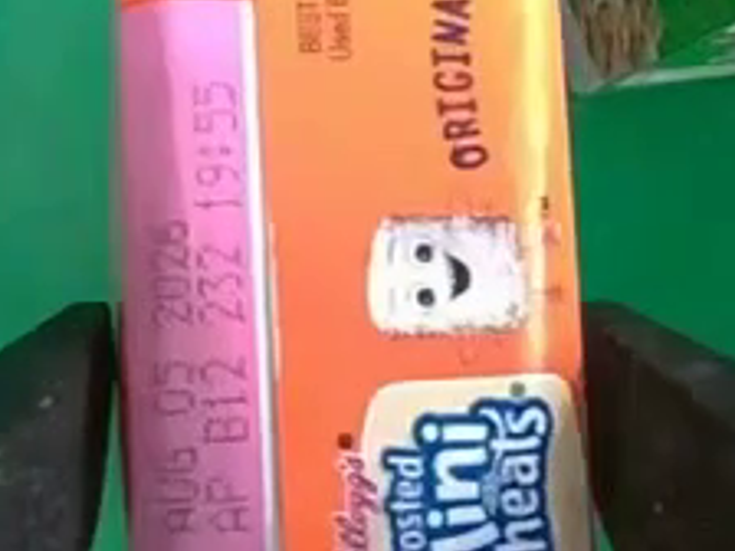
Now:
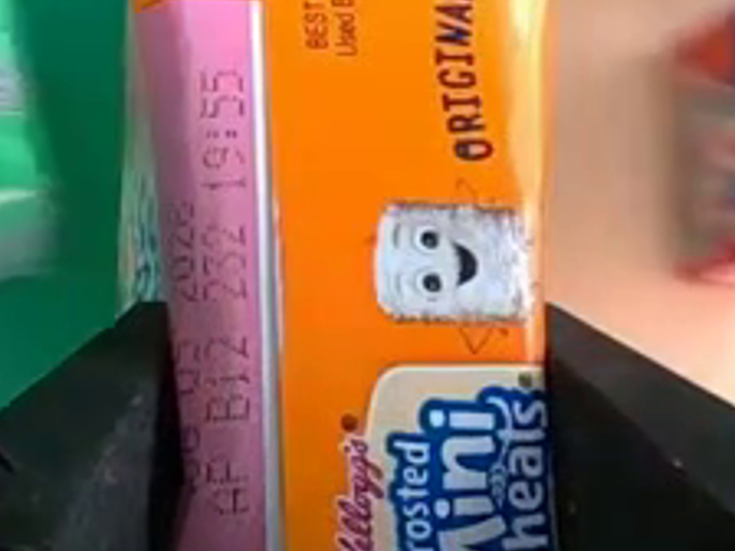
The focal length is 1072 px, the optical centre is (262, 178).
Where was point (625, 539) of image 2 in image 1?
on the gripper
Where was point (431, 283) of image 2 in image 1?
moved
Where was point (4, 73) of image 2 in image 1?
out of view
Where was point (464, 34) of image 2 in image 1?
moved
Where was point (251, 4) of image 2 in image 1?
moved
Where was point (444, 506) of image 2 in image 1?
moved
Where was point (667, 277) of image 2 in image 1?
out of view
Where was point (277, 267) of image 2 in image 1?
moved
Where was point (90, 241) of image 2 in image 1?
out of view
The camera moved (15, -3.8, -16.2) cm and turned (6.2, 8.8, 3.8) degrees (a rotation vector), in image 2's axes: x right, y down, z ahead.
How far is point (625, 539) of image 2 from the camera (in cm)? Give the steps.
Same point in image 1: it moves with the camera, so can't triangulate
Estimated depth ≈ 7.9 cm
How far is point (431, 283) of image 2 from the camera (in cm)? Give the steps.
Same point in image 1: it moved, so can't triangulate
Estimated depth ≈ 9.1 cm
